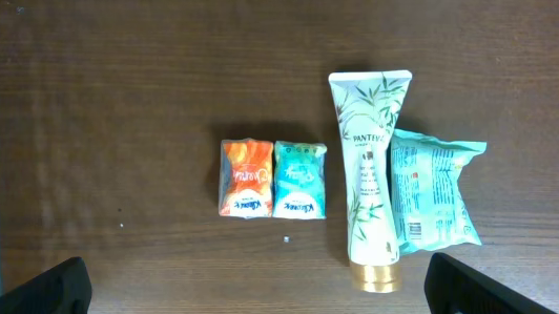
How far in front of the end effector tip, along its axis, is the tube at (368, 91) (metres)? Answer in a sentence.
The forward offset of the tube at (368, 91) from the gripper's fingertips along the approach axis is 0.244m.
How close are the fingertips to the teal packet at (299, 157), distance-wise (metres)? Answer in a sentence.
From the end effector fingertips to the teal packet at (299, 157) it is 0.235m.
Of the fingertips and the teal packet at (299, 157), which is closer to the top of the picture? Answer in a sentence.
The teal packet at (299, 157) is closer to the top edge than the fingertips.
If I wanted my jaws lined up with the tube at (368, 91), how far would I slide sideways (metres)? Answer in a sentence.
Seen from the wrist camera, the tube at (368, 91) is offset from the fingertips by 0.101m right.
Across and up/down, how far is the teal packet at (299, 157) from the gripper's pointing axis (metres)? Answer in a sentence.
To line the gripper up with the teal packet at (299, 157) in its own frame, it should move 0.037m right and 0.073m down.
